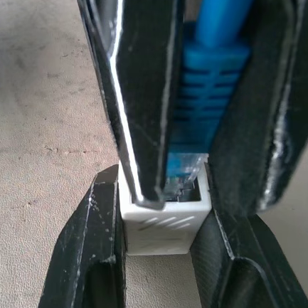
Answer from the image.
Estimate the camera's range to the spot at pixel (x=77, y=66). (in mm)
131
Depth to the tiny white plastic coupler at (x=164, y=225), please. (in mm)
76
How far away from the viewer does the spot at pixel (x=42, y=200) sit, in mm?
95
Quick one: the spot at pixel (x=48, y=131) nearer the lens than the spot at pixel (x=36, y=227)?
no
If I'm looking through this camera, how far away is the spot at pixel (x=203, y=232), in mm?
77
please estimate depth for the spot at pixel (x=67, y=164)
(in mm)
104
